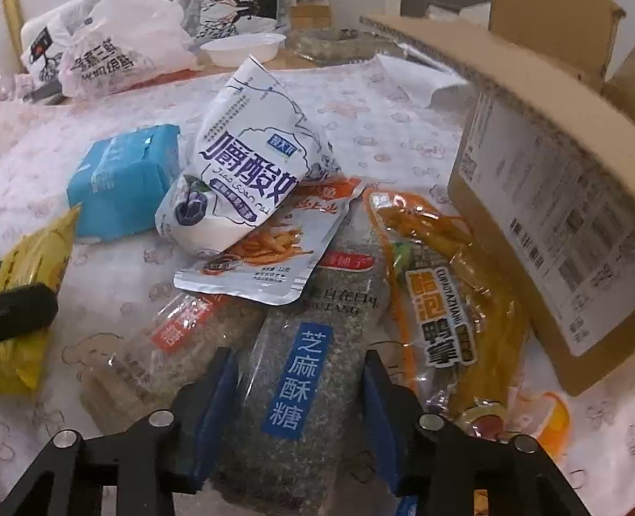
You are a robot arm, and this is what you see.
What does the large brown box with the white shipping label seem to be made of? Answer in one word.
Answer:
Cardboard
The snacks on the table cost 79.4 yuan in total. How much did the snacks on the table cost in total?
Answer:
The snacks cost 79.4 yuan in total.
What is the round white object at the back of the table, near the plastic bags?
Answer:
a white bowl
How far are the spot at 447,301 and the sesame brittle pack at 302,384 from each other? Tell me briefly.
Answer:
Just about 7.5 cm.
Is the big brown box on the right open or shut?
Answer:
The big brown box is open, with its flaps raised.
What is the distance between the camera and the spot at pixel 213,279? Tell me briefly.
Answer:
Estimated at 14.6 cm.
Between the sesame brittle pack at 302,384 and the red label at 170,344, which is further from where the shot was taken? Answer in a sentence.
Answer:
The red label is the more distant one.
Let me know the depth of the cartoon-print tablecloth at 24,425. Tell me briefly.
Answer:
Approximately 9.7 cm.
